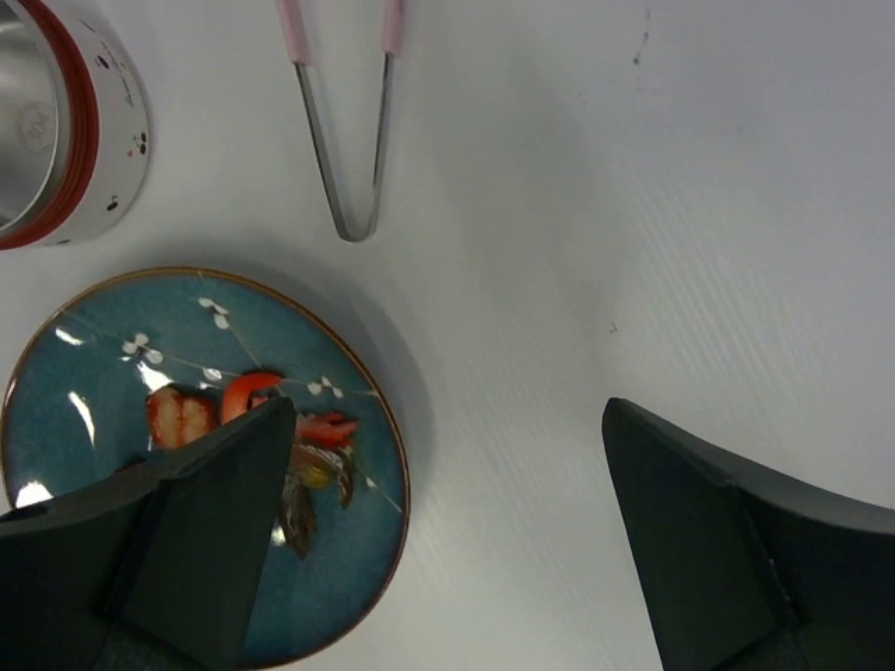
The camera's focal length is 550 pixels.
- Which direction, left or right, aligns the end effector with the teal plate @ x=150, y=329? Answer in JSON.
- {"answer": "left"}
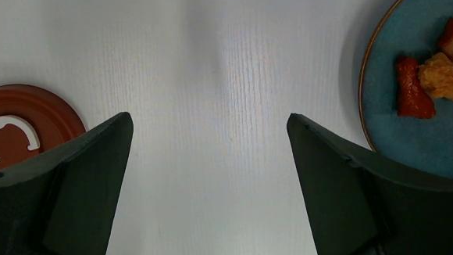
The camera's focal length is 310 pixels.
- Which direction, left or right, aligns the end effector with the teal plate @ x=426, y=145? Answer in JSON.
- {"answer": "right"}
